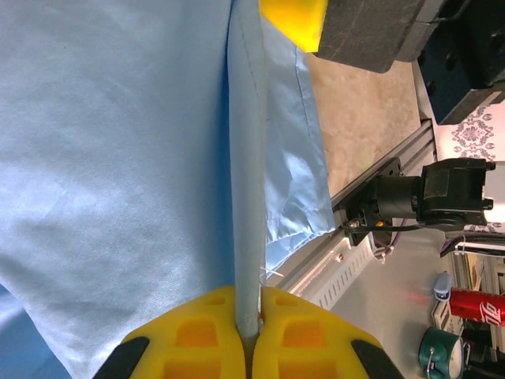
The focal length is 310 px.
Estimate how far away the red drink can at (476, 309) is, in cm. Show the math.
Actual size ~ 6.0 cm
Edges: (475, 320), (480, 292)
Size in the image = sqrt((480 - 475)**2 + (320 - 292)**2) = 28 px
Distance = focal length * actual size / size in the image = 310 * 6.0 / 28 = 66.4 cm
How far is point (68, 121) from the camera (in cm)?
18.8
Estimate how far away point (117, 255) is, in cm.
20.1
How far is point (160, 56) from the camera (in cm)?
22.6
